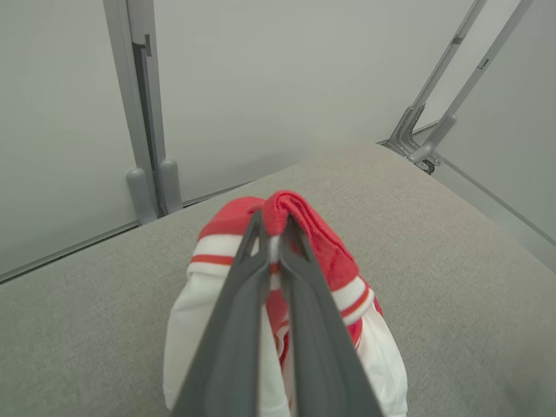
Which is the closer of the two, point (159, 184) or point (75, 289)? Point (75, 289)
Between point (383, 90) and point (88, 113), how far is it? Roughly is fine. 79 centimeters
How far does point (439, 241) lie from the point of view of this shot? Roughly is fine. 44 centimeters
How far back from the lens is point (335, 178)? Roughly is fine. 51 centimeters
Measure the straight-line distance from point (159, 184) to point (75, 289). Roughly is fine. 36 centimeters
